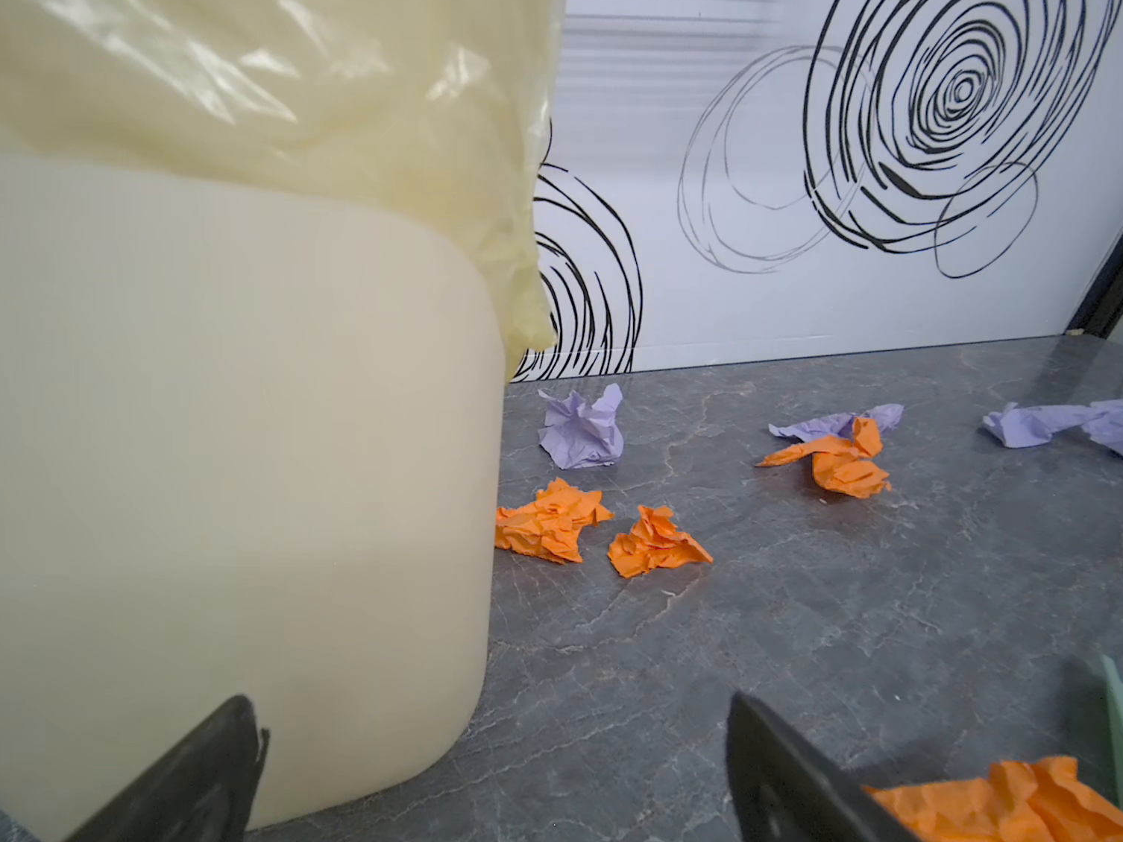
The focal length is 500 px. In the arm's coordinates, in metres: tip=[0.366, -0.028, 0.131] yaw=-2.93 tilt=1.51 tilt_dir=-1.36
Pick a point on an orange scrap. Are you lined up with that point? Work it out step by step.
Orange scrap: pixel (1016, 817)
Going straight down, the gripper lands: below the image
Gap right in the image ≈ 0.178 m
Gap up in the image ≈ 0.026 m
Image right, in the arm's axes = (cos(yaw), sin(yaw)) = (cos(-2.93), sin(-2.93)) = (-0.978, -0.210)
Image up, in the arm's axes = (-sin(yaw), cos(yaw)) = (0.210, -0.978)
Move = gap right × image right + gap up × image up = 0.178 × (-0.978, -0.210) + 0.026 × (0.210, -0.978) = (-0.169, -0.063) m
New position = tip + move = (0.366, -0.028) + (-0.169, -0.063) = (0.197, -0.091) m
Length of the move = √((-0.169)² + (-0.063)²) = 0.180 m
Lined up (within 0.02 m)? 0.180 ≥ 0.02, so no
